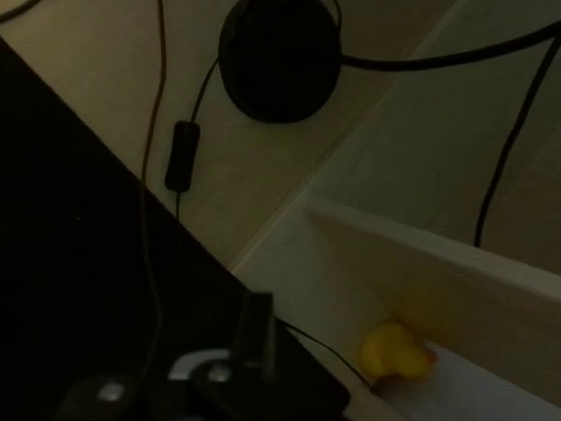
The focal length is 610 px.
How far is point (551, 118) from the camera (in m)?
0.796
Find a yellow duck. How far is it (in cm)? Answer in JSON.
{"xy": [395, 352], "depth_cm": 67.0}
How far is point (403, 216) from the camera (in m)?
0.671
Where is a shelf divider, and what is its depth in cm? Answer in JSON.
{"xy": [505, 278], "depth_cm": 42.9}
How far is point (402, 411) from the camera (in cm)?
69.5
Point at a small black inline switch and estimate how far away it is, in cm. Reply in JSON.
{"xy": [181, 157], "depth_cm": 51.9}
